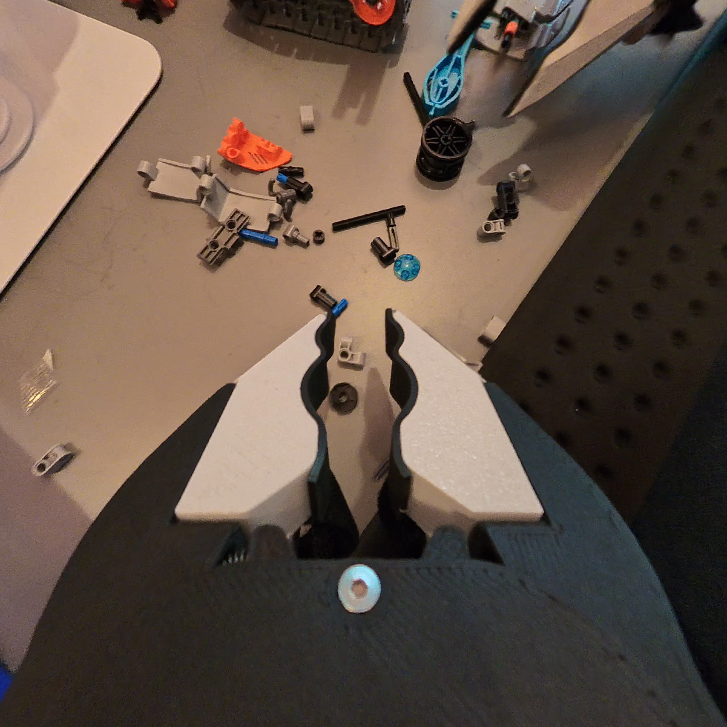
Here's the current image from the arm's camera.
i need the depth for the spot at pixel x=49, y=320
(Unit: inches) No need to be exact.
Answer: 8 inches
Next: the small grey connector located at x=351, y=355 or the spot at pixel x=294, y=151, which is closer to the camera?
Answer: the small grey connector located at x=351, y=355
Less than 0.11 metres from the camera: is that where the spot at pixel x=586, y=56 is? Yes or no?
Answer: no
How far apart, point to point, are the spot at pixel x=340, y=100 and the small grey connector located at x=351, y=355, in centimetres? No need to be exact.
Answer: 18 centimetres
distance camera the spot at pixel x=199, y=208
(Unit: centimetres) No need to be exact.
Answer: 21 centimetres
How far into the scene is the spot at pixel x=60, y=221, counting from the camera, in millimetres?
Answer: 206 millimetres
